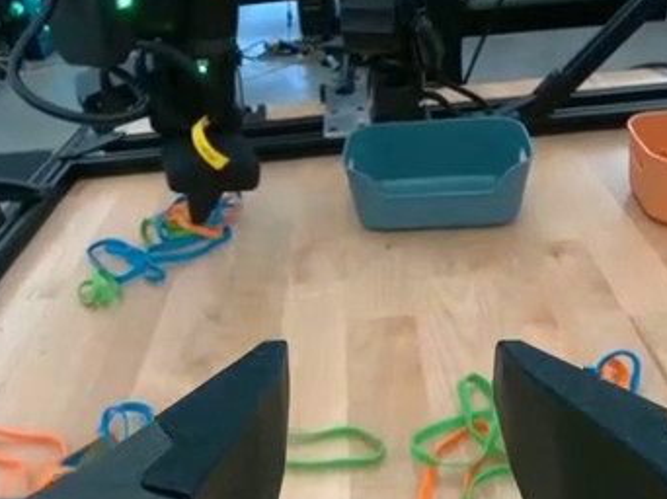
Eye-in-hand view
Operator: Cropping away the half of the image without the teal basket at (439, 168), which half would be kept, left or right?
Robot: Right.
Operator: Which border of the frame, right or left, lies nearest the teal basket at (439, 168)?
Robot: Right.
